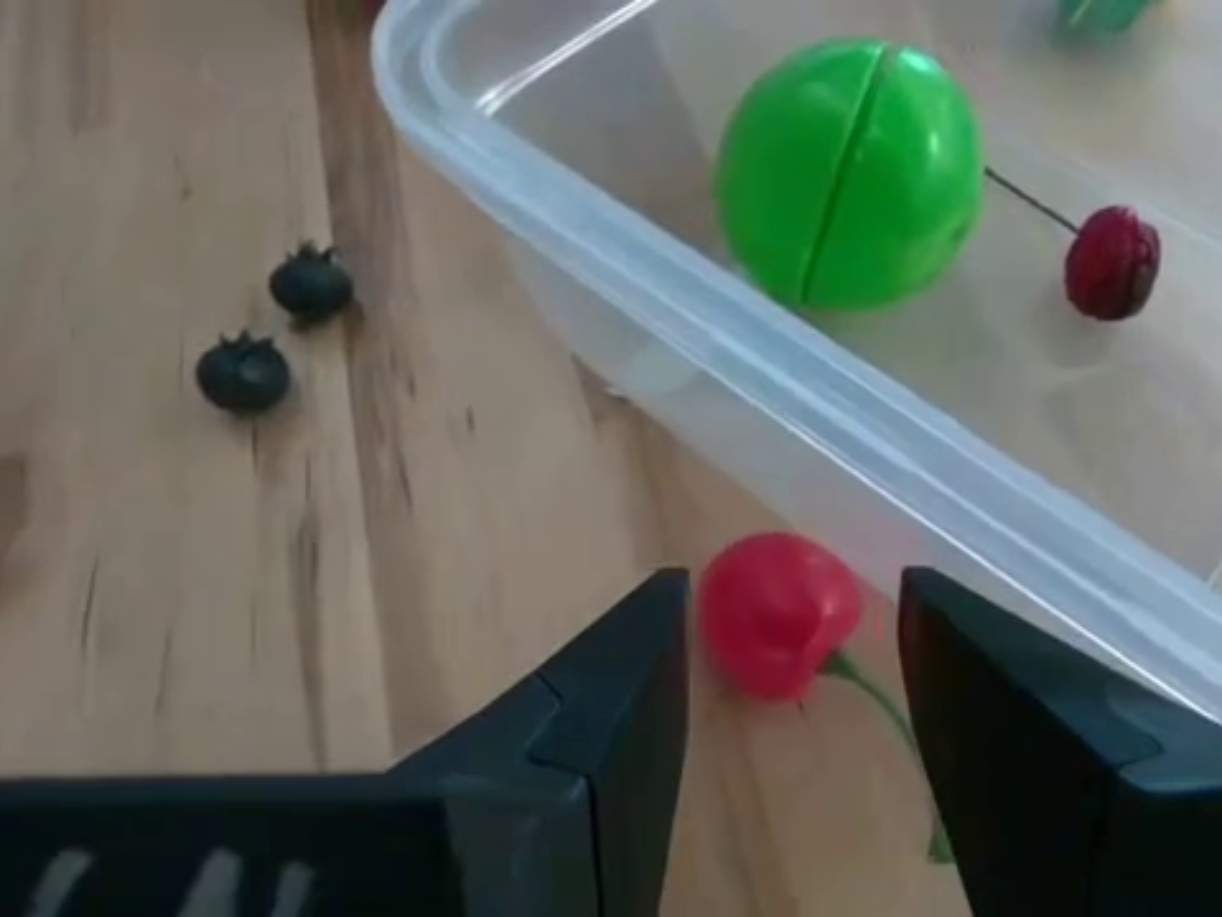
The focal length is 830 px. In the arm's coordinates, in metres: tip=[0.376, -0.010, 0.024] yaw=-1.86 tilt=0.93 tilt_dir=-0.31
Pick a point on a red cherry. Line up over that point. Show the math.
Red cherry: at (777, 594)
Going straight down, the gripper lands at: (782, 672)
Offset right in the picture: about -0.001 m
Offset up in the picture: about 0.012 m
Picture right, in the arm's axes = (cos(yaw), sin(yaw)) = (cos(-1.86), sin(-1.86)) = (-0.285, -0.958)
Picture up, in the arm's axes = (-sin(yaw), cos(yaw)) = (0.958, -0.285)
Move = offset right * picture right + offset up * picture up = -0.001 * (-0.285, -0.958) + 0.012 * (0.958, -0.285) = (0.012, -0.002) m
Goal = tip + move = (0.376, -0.010) + (0.012, -0.002) = (0.388, -0.012) m
Length of the move = sqrt(0.012^2 + (-0.002)^2) = 0.012 m
Lined up to begin with (within 0.02 m)? 0.012 < 0.02, so yes
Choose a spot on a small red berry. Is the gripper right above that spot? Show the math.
Small red berry: at (1111, 263)
Going straight down, the gripper lands at: (782, 672)
Offset right in the picture: about 0.075 m
Offset up in the picture: about 0.089 m
Picture right, in the arm's axes = (cos(yaw), sin(yaw)) = (cos(-1.86), sin(-1.86)) = (-0.285, -0.958)
Picture up, in the arm's axes = (-sin(yaw), cos(yaw)) = (0.958, -0.285)
Move = offset right * picture right + offset up * picture up = 0.075 * (-0.285, -0.958) + 0.089 * (0.958, -0.285) = (0.064, -0.097) m
Goal = tip + move = (0.376, -0.010) + (0.064, -0.097) = (0.440, -0.107) m
Length of the move = sqrt(0.064^2 + (-0.097)^2) = 0.116 m
Lined up (within 0.02 m)? 0.116 >= 0.02, so no
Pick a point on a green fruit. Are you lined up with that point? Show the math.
Green fruit: at (851, 156)
Going straight down, the gripper lands at: (782, 672)
Offset right in the picture: about 0.014 m
Offset up in the picture: about 0.084 m
Picture right, in the arm's axes = (cos(yaw), sin(yaw)) = (cos(-1.86), sin(-1.86)) = (-0.285, -0.958)
Picture up, in the arm's axes = (-sin(yaw), cos(yaw)) = (0.958, -0.285)
Move = offset right * picture right + offset up * picture up = 0.014 * (-0.285, -0.958) + 0.084 * (0.958, -0.285) = (0.076, -0.037) m
Goal = tip + move = (0.376, -0.010) + (0.076, -0.037) = (0.452, -0.047) m
Length of the move = sqrt(0.076^2 + (-0.037)^2) = 0.085 m
Lined up (within 0.02 m)? 0.085 >= 0.02, so no
